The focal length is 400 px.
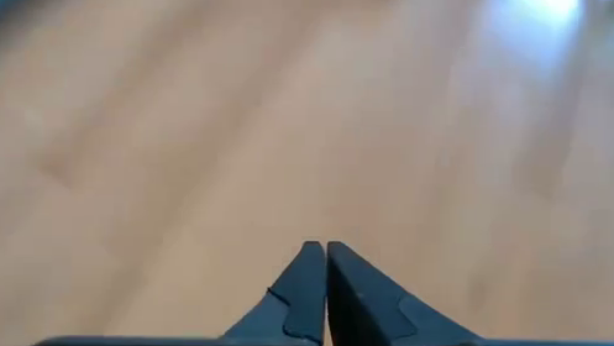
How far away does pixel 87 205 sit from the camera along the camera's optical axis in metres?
0.294

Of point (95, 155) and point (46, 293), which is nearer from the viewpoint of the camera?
point (46, 293)

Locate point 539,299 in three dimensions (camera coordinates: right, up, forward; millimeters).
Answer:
(201, -110, 349)

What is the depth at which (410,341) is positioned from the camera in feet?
0.192

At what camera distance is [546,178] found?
40.8 centimetres

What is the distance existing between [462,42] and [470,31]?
0.023 m

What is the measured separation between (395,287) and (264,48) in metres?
0.350

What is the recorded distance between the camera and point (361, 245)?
0.332m

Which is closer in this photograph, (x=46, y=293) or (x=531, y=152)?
(x=46, y=293)

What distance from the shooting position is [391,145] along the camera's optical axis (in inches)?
15.02

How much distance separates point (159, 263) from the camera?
0.289 m

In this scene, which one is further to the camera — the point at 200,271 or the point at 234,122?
the point at 234,122

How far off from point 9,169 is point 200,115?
6.03 inches

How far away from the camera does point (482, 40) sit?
473 millimetres

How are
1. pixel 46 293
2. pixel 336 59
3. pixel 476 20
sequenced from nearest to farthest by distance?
pixel 46 293
pixel 336 59
pixel 476 20

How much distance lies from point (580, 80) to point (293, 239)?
15.59 inches

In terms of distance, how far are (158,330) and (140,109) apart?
0.182m

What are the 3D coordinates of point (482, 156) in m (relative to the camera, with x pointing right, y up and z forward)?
(0.171, 0.016, 0.401)

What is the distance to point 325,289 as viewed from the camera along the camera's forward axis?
0.081 meters

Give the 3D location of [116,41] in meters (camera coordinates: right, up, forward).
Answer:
(-0.173, 0.119, 0.359)

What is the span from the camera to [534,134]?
0.429m

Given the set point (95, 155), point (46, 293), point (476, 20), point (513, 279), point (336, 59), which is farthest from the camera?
point (476, 20)

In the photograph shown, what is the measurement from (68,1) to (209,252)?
0.271m
